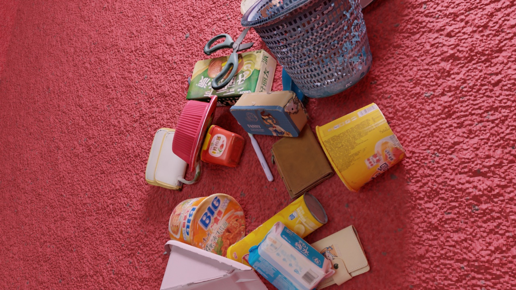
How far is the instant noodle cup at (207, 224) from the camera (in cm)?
81.7
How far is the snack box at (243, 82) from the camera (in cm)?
93.9
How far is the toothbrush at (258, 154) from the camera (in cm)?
85.9
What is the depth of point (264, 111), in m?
0.774
